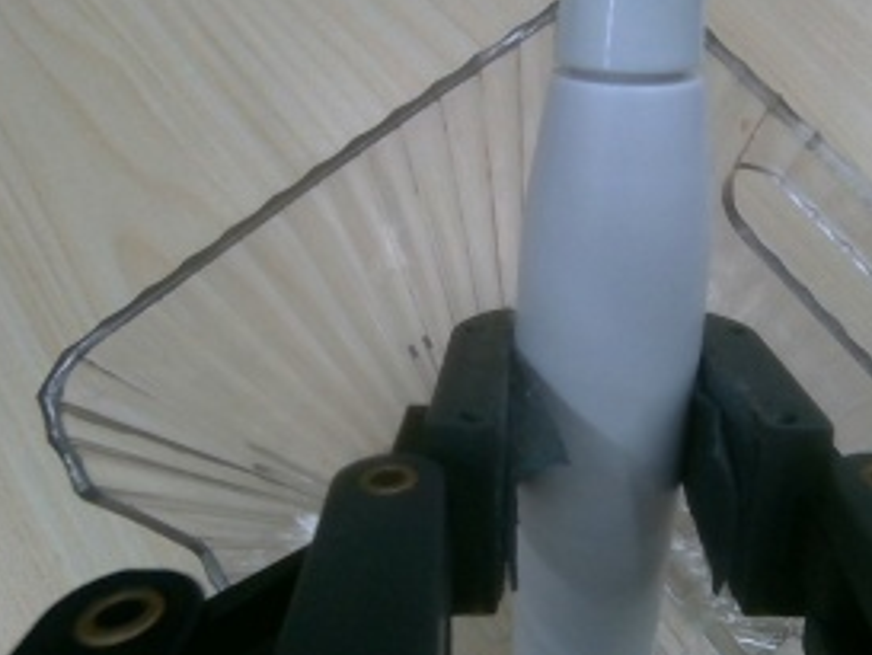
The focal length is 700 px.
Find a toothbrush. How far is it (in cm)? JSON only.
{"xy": [611, 308], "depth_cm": 8.3}
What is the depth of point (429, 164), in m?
0.212
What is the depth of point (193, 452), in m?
0.184
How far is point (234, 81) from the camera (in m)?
0.220
